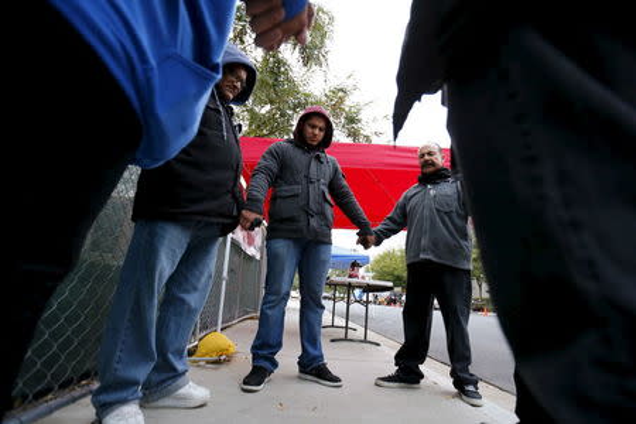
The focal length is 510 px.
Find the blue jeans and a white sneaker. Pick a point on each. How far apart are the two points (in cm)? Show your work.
Blue jeans: pixel (156, 311), depth: about 211.6 cm
White sneaker: pixel (181, 399), depth: about 229.4 cm
Difference across the image: about 43.3 cm
Depth difference = 229.4 - 211.6 = 17.8 cm
Distance = sqrt(difference across the image^2 + depth difference^2) = sqrt(43.3^2 + 17.8^2) = 46.8 cm
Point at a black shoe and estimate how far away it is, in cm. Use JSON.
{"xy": [320, 376], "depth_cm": 293.8}
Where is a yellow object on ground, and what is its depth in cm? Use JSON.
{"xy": [215, 346], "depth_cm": 327.8}
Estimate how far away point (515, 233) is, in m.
1.047
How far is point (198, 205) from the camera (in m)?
2.249
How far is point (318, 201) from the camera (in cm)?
313.9
